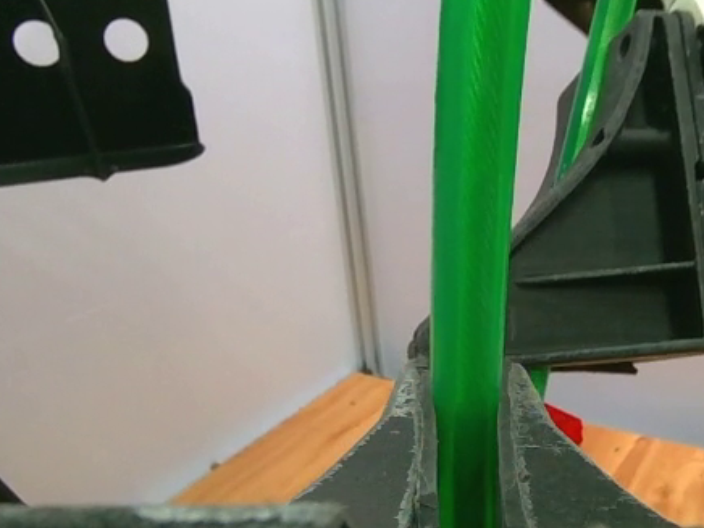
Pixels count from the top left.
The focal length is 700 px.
Between the spot at x=599, y=225 and the spot at x=596, y=314, what's the distance? Report lengths in mm. Leave out the unit. Answer: 25
Between the spot at x=632, y=323 and the spot at x=183, y=226, what's the distance? Report lengths in mm. Leave out the unit. Answer: 709
Between the spot at x=352, y=351 and the spot at x=362, y=89, what's the distance? Report lengths in mm. Leave out the unit. Answer: 390
what depth is the spot at x=632, y=323 at
Report lengths in mm. Leave out the unit. Answer: 183
Need the camera-distance difference: the spot at x=110, y=477 minus the spot at x=596, y=314. Report lengths in mm. Leave out the unit. Answer: 611
Say the depth of the spot at x=183, y=226. Report lengths in mm. Leave out the unit. Answer: 840
Am I right that the spot at x=352, y=351 is closer to the camera than the spot at x=599, y=225, or not? Reply YES or NO. Answer: NO
